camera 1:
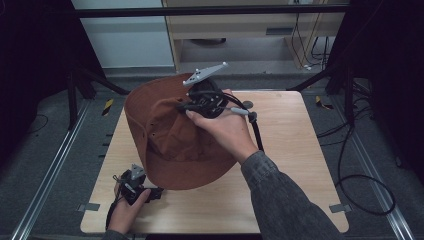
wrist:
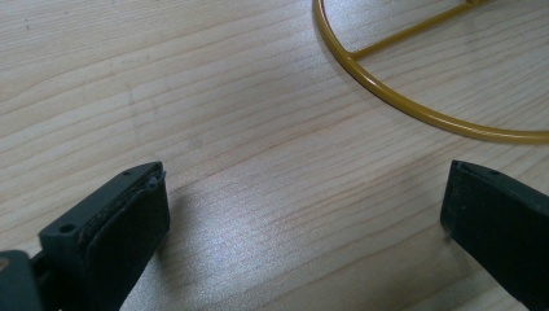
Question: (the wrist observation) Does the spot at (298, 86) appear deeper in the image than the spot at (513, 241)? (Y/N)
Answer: Y.

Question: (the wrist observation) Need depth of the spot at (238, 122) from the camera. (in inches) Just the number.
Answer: 4.7

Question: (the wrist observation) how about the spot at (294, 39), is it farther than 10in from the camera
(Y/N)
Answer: N.

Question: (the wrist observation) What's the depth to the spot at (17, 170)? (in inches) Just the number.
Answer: 4.5

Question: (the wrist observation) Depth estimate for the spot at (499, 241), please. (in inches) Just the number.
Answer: 2.7

